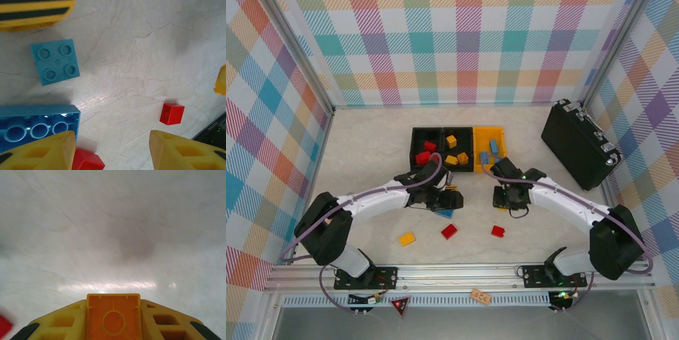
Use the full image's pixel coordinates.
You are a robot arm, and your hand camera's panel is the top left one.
Q: So how far away from us is the point at x=15, y=132 in this picture? Measure in metres.
A: ~0.103 metres.
Q: is the big blue lego at x=39, y=122 closer than 0.08 metres to the camera
A: Nope.
Q: how far apart the big blue lego at x=39, y=122 and the square blue lego at x=54, y=62
Measure in metres.
A: ~0.049 metres.
